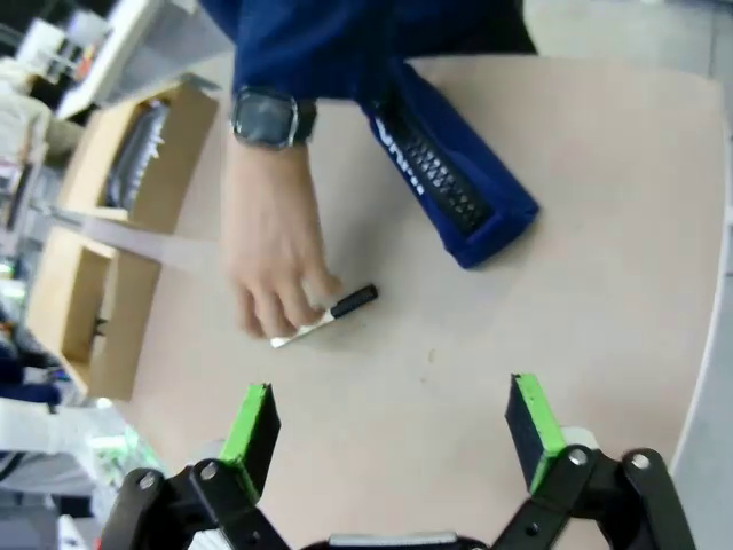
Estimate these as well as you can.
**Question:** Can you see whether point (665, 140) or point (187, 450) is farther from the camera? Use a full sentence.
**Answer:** Between point (665, 140) and point (187, 450), the one lying at greater depth is point (187, 450).

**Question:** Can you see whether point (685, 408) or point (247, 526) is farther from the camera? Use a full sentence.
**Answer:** Between point (685, 408) and point (247, 526), the one lying at greater depth is point (685, 408).

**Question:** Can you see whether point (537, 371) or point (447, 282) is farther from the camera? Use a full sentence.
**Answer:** Between point (537, 371) and point (447, 282), the one lying at greater depth is point (447, 282).

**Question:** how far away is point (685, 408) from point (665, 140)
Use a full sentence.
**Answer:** The distance of point (665, 140) from point (685, 408) is about 22.0 cm.

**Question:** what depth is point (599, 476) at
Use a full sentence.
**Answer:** In this image, the depth of point (599, 476) is roughly 8.6 cm.

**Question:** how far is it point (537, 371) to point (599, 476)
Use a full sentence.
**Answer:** The direct distance between point (537, 371) and point (599, 476) works out to 23.4 cm.

